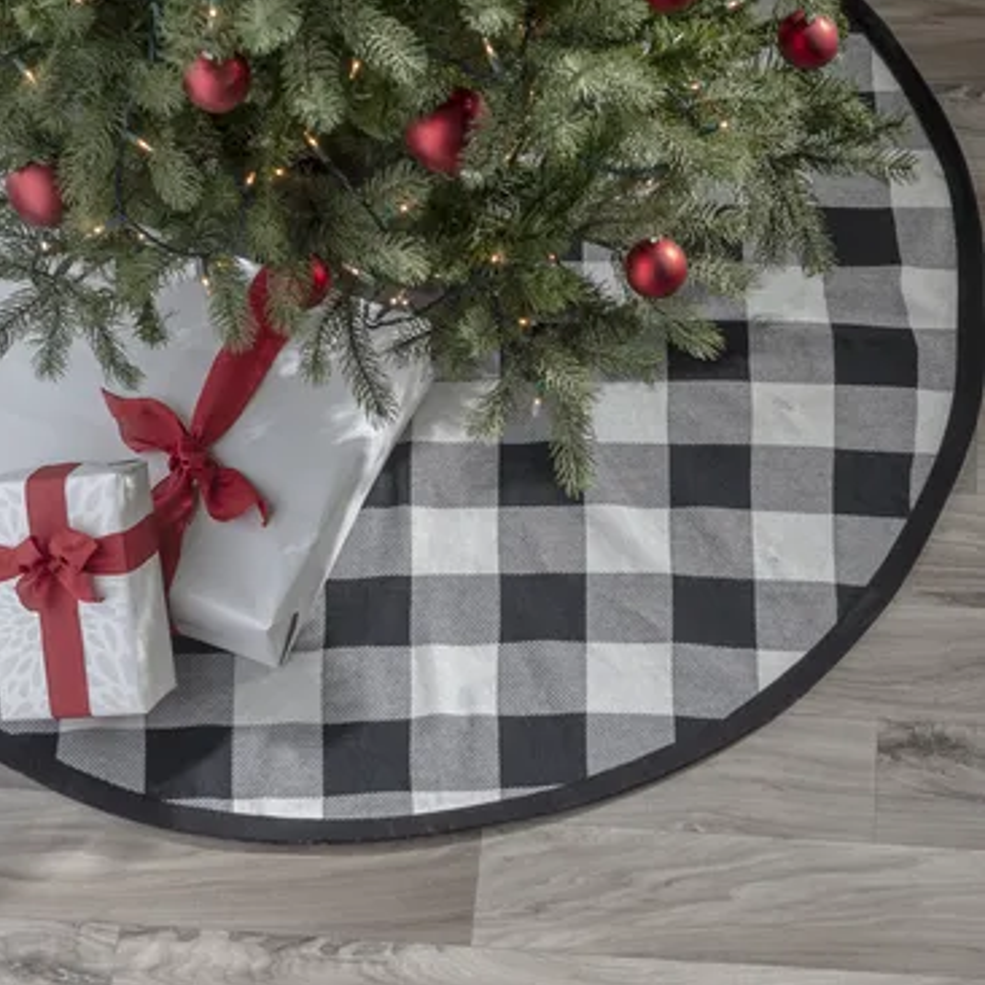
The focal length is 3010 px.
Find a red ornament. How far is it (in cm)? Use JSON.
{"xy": [445, 130], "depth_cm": 239.5}
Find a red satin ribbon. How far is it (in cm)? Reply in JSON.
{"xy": [203, 437], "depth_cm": 274.9}
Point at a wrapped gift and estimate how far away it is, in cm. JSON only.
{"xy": [22, 421], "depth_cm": 277.9}
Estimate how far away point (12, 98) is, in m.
2.44
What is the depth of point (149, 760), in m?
2.77
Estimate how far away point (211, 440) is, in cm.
275.5
